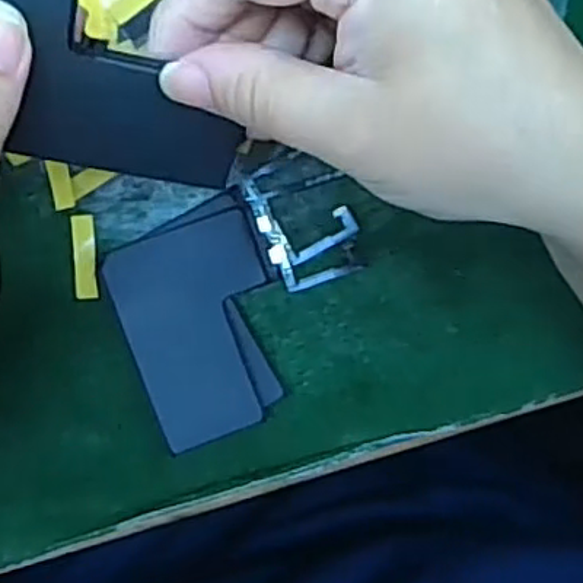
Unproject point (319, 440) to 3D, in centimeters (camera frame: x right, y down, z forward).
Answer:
(1.1, 5.7, 31.1)

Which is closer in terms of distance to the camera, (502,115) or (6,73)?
(502,115)

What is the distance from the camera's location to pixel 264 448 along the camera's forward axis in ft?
1.017

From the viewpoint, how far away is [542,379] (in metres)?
0.320

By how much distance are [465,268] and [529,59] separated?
141 millimetres

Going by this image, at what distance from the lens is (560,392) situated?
32.0 cm

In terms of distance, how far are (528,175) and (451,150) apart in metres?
0.019

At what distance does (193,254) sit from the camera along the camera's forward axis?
299 millimetres

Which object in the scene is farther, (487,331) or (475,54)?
(487,331)

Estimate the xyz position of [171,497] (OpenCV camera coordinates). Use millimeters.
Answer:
(-45, 77, 307)

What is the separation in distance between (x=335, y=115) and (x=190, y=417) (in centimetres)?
14.6

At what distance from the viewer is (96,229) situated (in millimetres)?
302

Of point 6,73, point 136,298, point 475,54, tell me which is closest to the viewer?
point 475,54

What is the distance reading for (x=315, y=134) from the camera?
0.635 feet

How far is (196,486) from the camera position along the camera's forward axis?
0.308 m

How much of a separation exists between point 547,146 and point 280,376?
154 mm

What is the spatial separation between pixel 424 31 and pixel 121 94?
86 millimetres

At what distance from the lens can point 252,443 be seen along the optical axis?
1.015ft

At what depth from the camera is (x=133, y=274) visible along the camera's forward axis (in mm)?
296

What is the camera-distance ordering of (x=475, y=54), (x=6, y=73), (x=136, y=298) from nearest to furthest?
(x=475, y=54) < (x=6, y=73) < (x=136, y=298)

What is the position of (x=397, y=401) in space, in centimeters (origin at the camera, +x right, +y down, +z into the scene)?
(4.1, 4.2, 31.3)

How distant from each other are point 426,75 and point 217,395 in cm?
15.9

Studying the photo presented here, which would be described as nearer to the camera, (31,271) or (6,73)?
(6,73)
